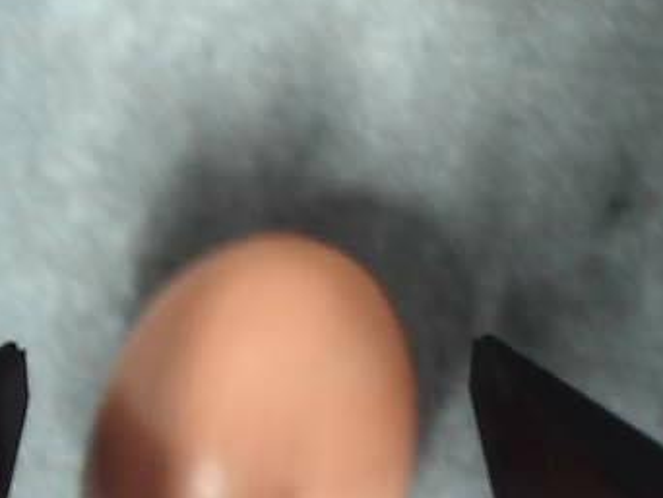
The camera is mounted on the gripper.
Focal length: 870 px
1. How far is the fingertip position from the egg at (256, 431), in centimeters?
1.7 centimeters
